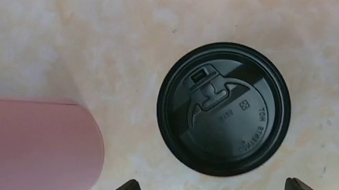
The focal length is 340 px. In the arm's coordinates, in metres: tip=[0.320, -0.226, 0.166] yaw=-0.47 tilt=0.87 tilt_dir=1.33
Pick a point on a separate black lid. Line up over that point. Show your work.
Separate black lid: at (224, 109)
Spot straight below the gripper: (249, 165)
Gap right in the picture ≈ -0.017 m
Gap up in the picture ≈ 0.041 m
Picture right, in the arm's axes = (cos(yaw), sin(yaw)) = (cos(-0.47), sin(-0.47)) = (0.892, -0.453)
Picture up, in the arm's axes = (-sin(yaw), cos(yaw)) = (0.453, 0.892)
Move = gap right × picture right + gap up × picture up = -0.017 × (0.892, -0.453) + 0.041 × (0.453, 0.892) = (0.003, 0.044) m
Target = tip + move = (0.320, -0.226) + (0.003, 0.044) = (0.323, -0.182) m
Length of the move = √(0.003² + 0.044²) = 0.044 m
Lined up before moving (within 0.02 m)? 0.044 ≥ 0.02, so no
